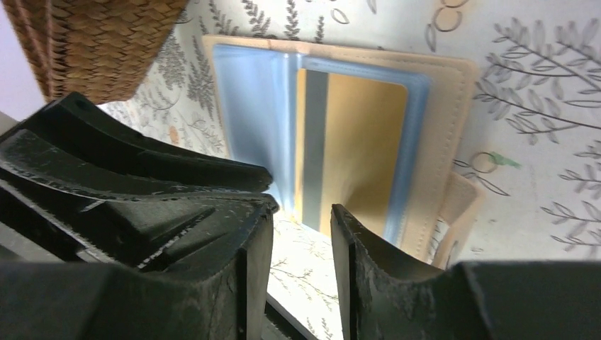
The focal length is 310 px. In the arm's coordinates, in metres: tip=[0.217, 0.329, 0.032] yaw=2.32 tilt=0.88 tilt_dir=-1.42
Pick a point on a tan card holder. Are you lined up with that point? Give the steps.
Tan card holder: pixel (445, 197)
Going straight down, the gripper lands at: (336, 192)
Offset right in the image: about 0.055 m
Offset up in the image: about 0.018 m
Image right, in the arm's axes = (cos(yaw), sin(yaw)) = (cos(2.32), sin(2.32)) = (-0.681, 0.732)
Image up, in the arm's axes = (-sin(yaw), cos(yaw)) = (-0.732, -0.681)
Move = offset right * image right + offset up * image up = 0.055 * (-0.681, 0.732) + 0.018 * (-0.732, -0.681) = (-0.051, 0.028) m
Target = tip + move = (0.217, 0.329) + (-0.051, 0.028) = (0.166, 0.357) m
Distance to move = sqrt((-0.051)^2 + 0.028^2) = 0.058 m
Lined up (within 0.02 m)? 0.058 >= 0.02, so no
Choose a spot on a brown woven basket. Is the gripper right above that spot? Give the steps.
Brown woven basket: pixel (93, 40)
Going straight down, the gripper lands at: (336, 192)
Offset right in the image: about -0.175 m
Offset up in the image: about 0.076 m
Image right, in the arm's axes = (cos(yaw), sin(yaw)) = (cos(2.32), sin(2.32)) = (-0.681, 0.732)
Image up, in the arm's axes = (-sin(yaw), cos(yaw)) = (-0.732, -0.681)
Move = offset right * image right + offset up * image up = -0.175 * (-0.681, 0.732) + 0.076 * (-0.732, -0.681) = (0.064, -0.180) m
Target = tip + move = (0.217, 0.329) + (0.064, -0.180) = (0.281, 0.149) m
Distance to move = sqrt(0.064^2 + (-0.180)^2) = 0.191 m
Lined up (within 0.02 m)? 0.191 >= 0.02, so no
